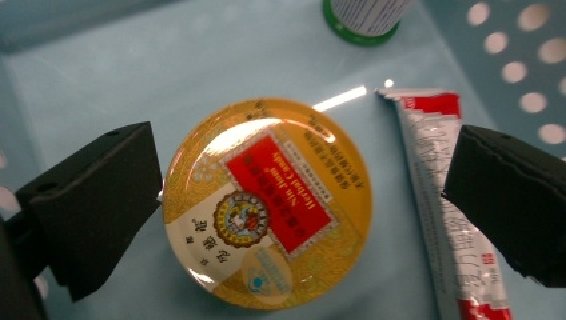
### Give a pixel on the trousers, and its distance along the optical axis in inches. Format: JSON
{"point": null, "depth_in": null}

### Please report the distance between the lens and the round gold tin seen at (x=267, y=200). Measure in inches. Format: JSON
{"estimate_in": 3.8}

